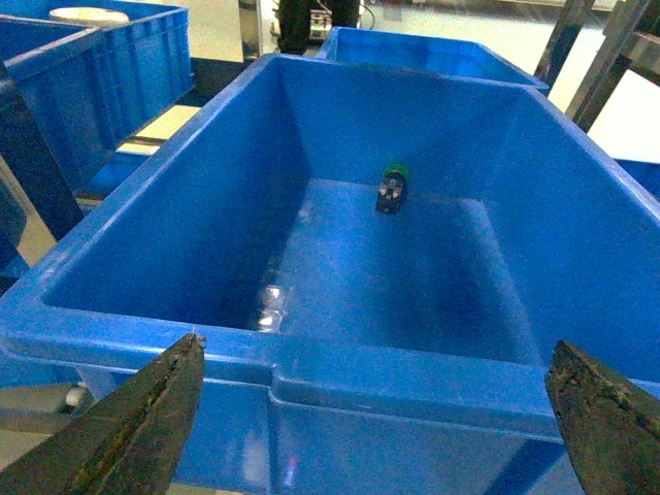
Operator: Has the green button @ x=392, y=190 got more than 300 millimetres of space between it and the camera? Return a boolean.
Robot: true
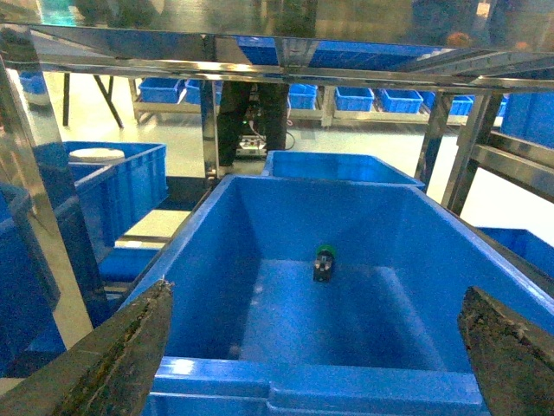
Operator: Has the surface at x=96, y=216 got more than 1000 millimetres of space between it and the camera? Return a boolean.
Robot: false
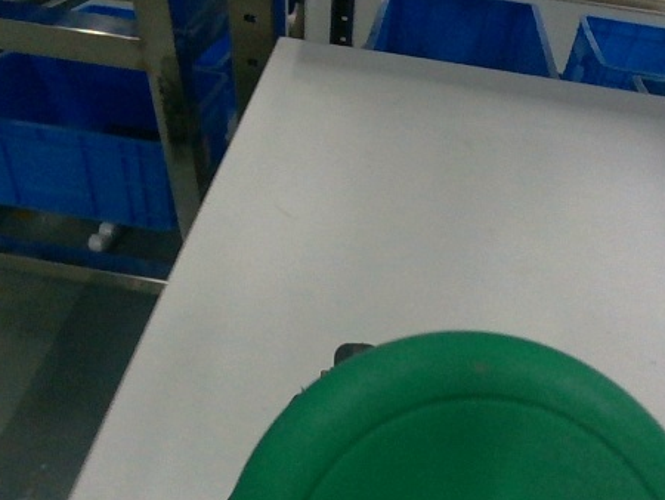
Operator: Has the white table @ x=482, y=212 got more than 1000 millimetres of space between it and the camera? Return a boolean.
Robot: false
